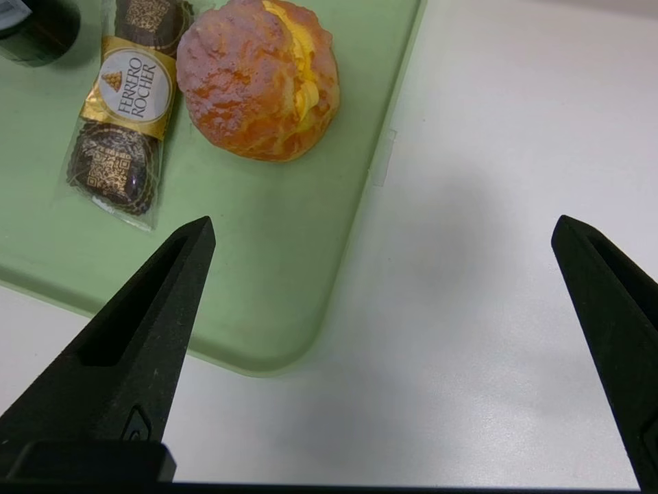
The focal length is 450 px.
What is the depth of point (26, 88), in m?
0.267
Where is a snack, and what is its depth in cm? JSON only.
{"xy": [125, 116], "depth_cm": 21.8}
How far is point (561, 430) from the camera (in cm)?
20.6
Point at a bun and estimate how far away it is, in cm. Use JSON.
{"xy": [258, 78], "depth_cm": 18.7}
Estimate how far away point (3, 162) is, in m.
0.264
